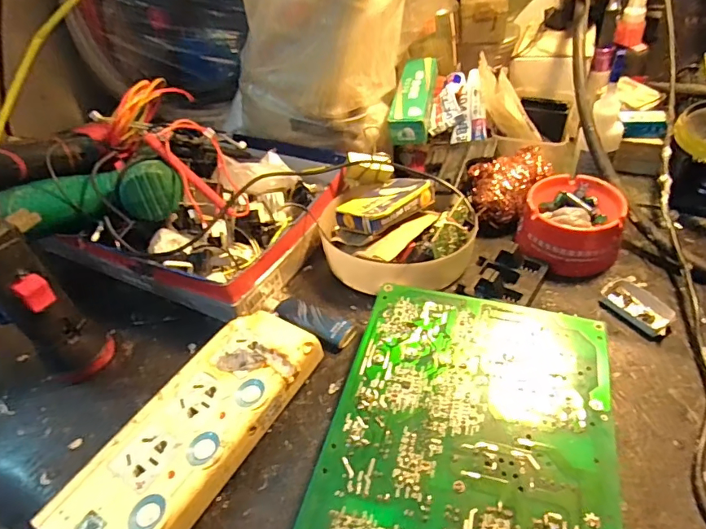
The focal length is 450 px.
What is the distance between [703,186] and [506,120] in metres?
0.199

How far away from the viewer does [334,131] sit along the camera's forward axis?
1.474 ft

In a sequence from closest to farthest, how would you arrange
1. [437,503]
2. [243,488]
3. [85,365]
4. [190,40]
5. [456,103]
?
[437,503] → [243,488] → [85,365] → [456,103] → [190,40]

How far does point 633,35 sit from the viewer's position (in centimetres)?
45.7

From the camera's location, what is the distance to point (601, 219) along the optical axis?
1.203ft

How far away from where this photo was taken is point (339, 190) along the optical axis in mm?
441

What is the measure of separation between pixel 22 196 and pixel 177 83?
25.9 centimetres

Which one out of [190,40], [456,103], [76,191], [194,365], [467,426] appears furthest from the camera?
[190,40]

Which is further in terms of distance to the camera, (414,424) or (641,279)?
(641,279)

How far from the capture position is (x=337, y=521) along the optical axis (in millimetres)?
231

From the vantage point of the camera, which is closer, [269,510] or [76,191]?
[269,510]

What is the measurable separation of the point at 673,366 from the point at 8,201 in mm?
515

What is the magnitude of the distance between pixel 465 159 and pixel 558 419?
25.6 centimetres

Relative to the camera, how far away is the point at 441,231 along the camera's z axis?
0.365 m

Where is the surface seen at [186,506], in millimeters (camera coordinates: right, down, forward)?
(-91, 134, 258)

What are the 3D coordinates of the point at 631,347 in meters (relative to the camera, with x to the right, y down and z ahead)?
(0.202, 0.060, 0.315)

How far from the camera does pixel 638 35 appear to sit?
17.97 inches

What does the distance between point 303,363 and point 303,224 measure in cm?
13.4

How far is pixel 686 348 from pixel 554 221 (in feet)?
0.431

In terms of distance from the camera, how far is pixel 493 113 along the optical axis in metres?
0.435

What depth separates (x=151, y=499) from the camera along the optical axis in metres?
0.260

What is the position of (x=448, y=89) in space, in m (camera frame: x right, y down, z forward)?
(0.098, -0.177, 0.456)

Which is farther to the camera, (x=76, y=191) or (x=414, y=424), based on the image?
(x=76, y=191)
